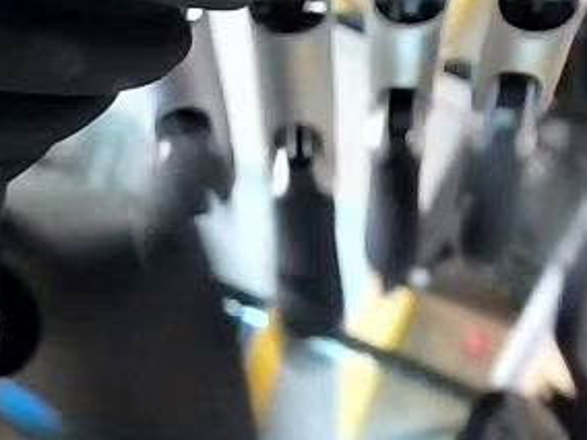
From this vantage point, how far off is the surface at (236, 3)? Tell me briefly. -> I'd estimate 72 mm.
Distance, the surface at (79, 60) to the surface at (182, 1)? Tell me briefly. -> Roughly 12 mm in a straight line.
Is the surface at (182, 1) at less than 110 mm from the camera? -> yes
Guess how far the surface at (79, 60) is from the lens. Tell me briefly. -> 66 mm.
